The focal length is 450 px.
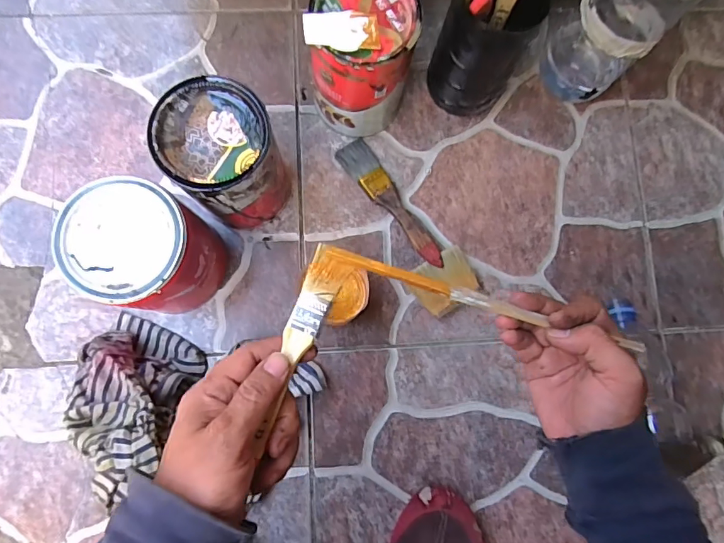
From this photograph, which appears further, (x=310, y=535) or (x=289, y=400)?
(x=310, y=535)

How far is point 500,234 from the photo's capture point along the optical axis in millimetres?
520

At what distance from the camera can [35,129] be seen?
519 millimetres

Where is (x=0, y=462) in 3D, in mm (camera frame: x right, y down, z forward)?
(-369, 194, 464)

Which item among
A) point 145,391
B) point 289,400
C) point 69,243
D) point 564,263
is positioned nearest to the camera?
point 289,400

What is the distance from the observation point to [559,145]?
54.5 centimetres

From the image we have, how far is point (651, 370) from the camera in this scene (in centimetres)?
44.8

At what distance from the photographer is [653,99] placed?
1.840ft

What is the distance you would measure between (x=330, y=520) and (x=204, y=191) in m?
0.346

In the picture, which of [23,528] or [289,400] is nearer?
[289,400]

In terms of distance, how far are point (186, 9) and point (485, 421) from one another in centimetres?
59.3

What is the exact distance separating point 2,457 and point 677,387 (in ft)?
2.367

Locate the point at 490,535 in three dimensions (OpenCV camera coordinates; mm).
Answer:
(135, 276, 476)

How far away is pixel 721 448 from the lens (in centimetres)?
49.3

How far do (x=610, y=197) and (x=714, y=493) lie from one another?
1.130 ft

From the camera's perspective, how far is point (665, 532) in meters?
0.280

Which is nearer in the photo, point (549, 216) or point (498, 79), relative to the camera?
point (498, 79)

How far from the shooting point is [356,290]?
47.1cm

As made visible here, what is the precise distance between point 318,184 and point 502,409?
319 mm

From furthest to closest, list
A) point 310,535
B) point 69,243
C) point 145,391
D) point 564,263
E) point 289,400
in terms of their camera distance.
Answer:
point 564,263 > point 310,535 > point 145,391 > point 69,243 > point 289,400

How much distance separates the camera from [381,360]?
0.488 metres

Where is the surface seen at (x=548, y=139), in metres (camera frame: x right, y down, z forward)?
(0.223, -0.158, 0.544)

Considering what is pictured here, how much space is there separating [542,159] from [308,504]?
0.465 metres
